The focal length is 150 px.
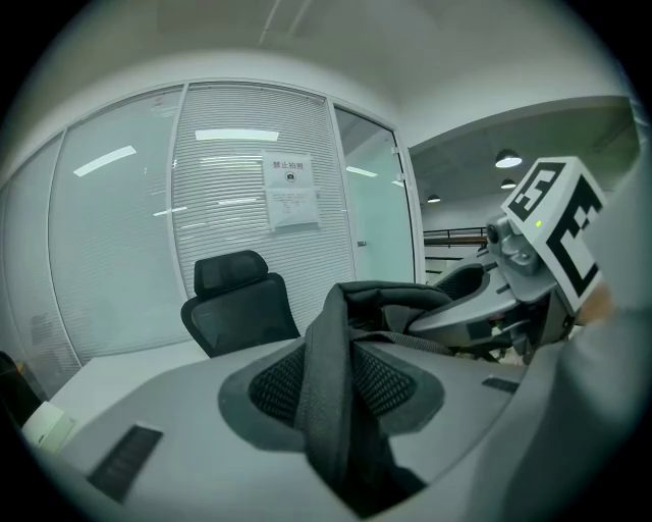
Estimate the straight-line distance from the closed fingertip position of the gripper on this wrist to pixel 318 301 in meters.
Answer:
0.88

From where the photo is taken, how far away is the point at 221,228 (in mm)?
685

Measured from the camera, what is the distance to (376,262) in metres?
1.80

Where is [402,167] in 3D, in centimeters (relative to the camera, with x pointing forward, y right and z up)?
(137.7, 81.3, 98.3)

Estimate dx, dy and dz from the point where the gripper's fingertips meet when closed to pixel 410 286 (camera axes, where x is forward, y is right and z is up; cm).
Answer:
(2.3, 7.1, 2.9)

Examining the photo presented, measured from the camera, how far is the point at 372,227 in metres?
1.75

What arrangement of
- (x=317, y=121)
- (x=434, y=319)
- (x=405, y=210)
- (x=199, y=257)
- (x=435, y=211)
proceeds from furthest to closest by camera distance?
(x=435, y=211), (x=405, y=210), (x=317, y=121), (x=199, y=257), (x=434, y=319)

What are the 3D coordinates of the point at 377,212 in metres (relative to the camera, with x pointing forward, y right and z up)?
(1.666, 0.590, 0.552)

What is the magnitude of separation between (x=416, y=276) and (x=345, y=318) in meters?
1.75

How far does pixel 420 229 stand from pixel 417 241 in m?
0.13

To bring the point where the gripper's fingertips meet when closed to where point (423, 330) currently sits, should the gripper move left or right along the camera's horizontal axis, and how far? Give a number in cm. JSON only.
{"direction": "right", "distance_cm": 7.5}

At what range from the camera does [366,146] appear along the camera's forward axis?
153.9cm

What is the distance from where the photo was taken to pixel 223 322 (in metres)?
0.56

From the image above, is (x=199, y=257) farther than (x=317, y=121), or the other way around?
(x=317, y=121)

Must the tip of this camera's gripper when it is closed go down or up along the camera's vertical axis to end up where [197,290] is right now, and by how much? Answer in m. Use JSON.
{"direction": "down", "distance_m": 0.059}

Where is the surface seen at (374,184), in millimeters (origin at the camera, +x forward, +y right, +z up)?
(1606, 554, 878)

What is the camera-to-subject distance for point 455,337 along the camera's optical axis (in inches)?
3.54

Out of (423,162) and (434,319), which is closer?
(434,319)

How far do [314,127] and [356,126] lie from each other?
0.66 m

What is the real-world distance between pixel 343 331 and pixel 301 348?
3.1 cm

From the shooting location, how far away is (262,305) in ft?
2.29

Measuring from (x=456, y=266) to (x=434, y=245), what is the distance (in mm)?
6197

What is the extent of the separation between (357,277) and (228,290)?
32.05 inches

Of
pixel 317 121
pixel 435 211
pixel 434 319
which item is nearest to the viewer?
pixel 434 319

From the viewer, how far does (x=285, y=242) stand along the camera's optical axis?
849mm

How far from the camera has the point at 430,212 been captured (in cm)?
483.1

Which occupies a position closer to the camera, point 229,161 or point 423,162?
point 229,161
